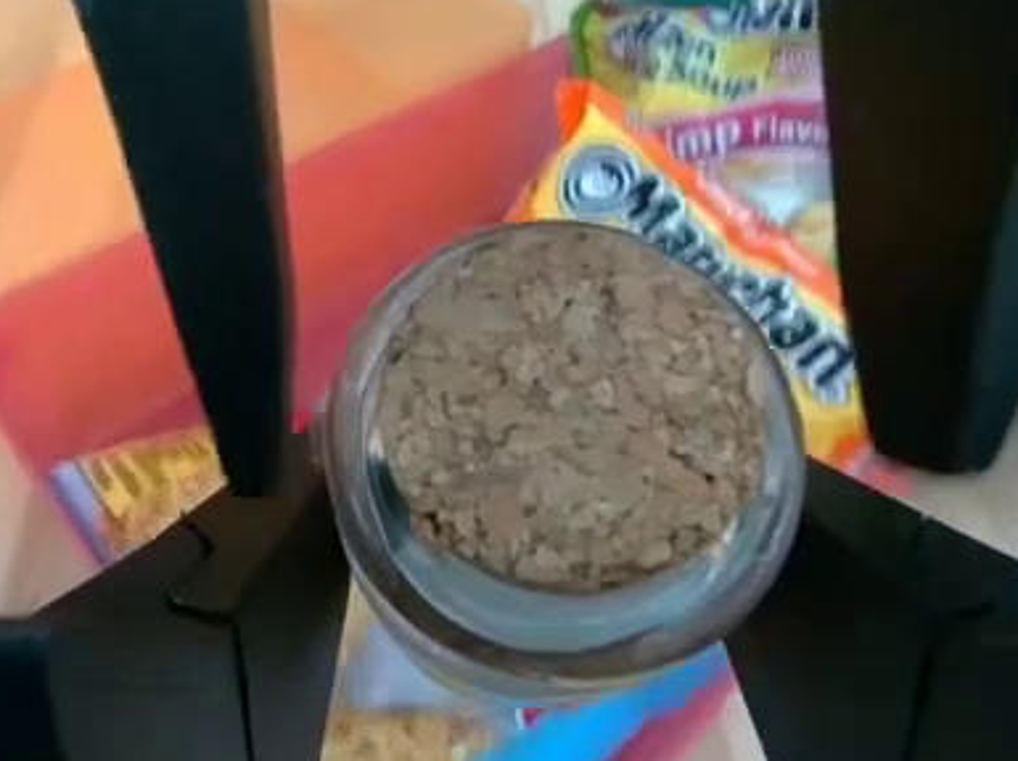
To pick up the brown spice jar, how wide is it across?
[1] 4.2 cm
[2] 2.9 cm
[2] 2.9 cm

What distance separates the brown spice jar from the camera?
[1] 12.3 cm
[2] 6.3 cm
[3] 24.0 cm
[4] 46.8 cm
[2] 6.3 cm

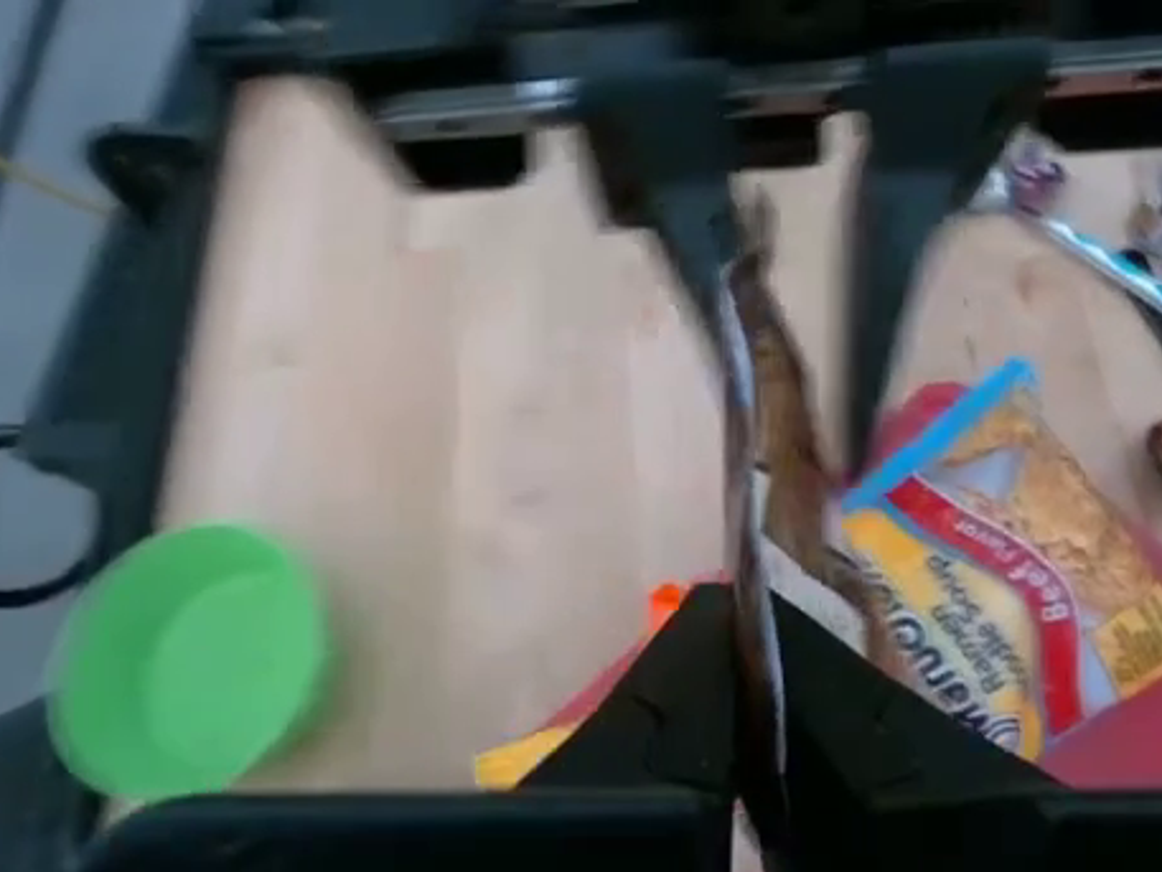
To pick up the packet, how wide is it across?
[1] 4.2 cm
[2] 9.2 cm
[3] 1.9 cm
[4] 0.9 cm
[2] 9.2 cm

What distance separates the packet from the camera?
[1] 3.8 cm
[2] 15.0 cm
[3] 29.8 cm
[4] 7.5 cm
[3] 29.8 cm

